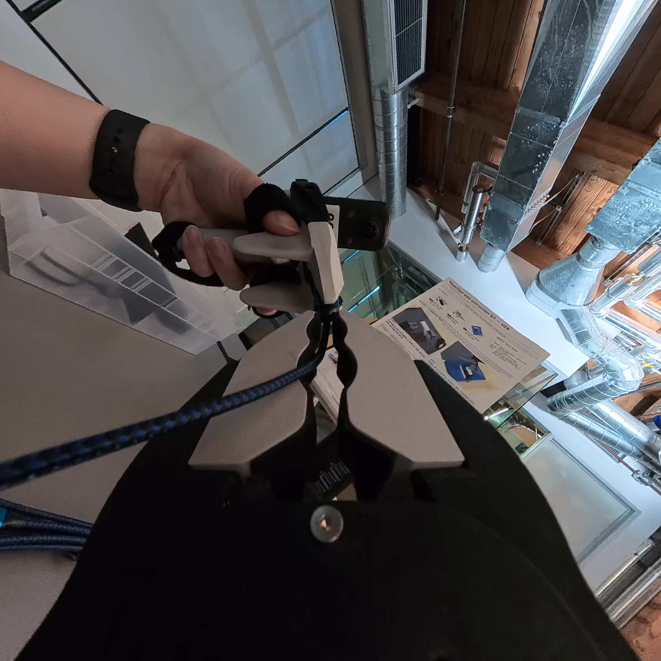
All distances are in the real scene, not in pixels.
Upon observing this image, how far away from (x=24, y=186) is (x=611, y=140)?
2966 mm

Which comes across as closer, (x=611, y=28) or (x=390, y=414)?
(x=390, y=414)

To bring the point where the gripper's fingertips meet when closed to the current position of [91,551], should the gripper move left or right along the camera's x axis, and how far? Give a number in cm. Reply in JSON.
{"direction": "left", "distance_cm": 4.2}

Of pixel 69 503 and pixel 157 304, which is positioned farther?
pixel 157 304

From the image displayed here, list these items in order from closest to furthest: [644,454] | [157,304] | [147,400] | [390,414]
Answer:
[390,414] → [147,400] → [157,304] → [644,454]

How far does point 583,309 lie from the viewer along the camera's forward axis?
2384 mm

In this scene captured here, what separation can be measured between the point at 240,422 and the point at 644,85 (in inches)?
117.98

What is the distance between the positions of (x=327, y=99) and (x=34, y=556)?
12.174ft

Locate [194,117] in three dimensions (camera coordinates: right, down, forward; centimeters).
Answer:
(-114.4, -179.4, 233.6)

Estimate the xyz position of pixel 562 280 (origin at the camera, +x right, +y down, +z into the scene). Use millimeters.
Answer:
(1952, -422, 2334)

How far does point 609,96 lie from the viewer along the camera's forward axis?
1.87m

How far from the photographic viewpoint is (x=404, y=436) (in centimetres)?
7.0

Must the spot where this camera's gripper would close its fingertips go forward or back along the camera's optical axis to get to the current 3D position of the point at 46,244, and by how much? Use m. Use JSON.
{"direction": "forward", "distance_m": 0.116}

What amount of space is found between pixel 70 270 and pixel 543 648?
406 millimetres

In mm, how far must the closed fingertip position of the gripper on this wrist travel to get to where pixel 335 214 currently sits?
150

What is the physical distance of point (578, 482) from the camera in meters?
3.18

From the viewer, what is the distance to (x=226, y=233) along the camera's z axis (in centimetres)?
20.5

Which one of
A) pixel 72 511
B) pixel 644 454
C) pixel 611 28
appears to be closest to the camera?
pixel 72 511

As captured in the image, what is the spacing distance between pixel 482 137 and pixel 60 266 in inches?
141.15

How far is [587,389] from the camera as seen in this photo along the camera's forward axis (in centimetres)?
254.1

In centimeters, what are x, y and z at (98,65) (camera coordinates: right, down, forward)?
(-154.9, -176.5, 185.0)

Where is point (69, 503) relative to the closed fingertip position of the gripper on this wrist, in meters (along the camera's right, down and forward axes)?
(-0.170, 0.120, 0.037)

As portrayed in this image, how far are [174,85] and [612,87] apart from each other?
309.8 centimetres

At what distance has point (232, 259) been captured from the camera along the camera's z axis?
0.649ft

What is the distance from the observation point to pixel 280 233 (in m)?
0.17

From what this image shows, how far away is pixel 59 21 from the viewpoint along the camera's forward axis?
1.65 meters

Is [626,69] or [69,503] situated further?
[626,69]
